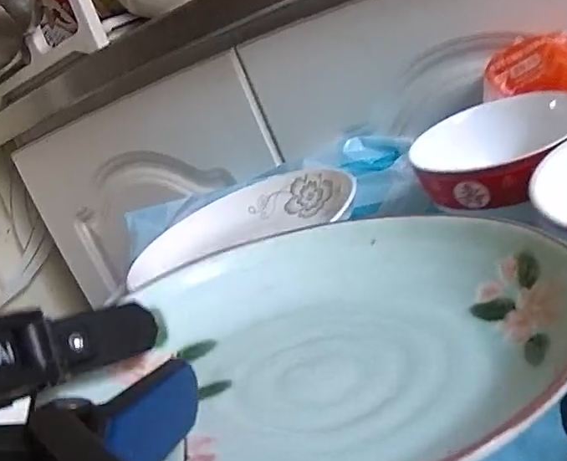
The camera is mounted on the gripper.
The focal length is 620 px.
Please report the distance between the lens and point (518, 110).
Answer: 14 inches
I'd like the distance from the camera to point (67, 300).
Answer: 34 inches
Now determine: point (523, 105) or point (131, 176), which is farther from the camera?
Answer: Point (131, 176)
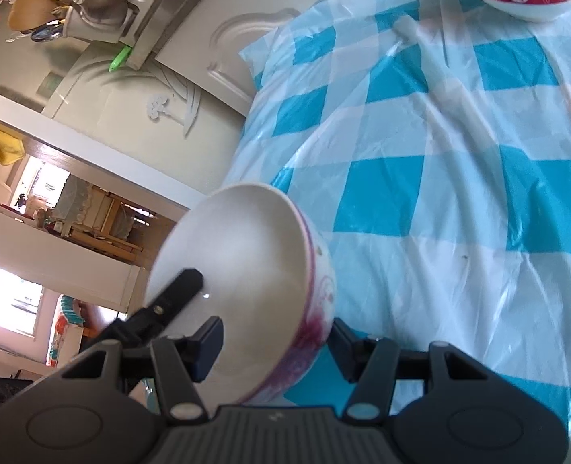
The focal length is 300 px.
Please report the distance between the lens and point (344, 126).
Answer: 8 inches
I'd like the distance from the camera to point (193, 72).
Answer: 21 inches
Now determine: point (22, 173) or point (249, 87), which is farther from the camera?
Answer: Point (22, 173)
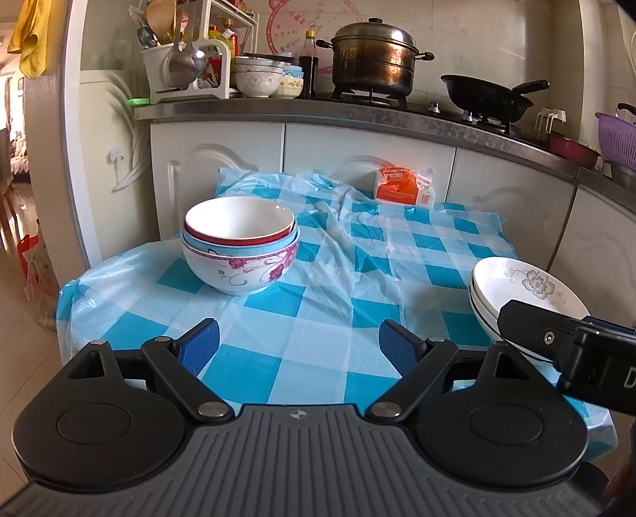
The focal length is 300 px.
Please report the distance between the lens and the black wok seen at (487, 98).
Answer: 24 inches
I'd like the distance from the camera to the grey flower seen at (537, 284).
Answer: 12 inches
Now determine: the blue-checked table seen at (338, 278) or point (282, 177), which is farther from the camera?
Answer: Point (282, 177)
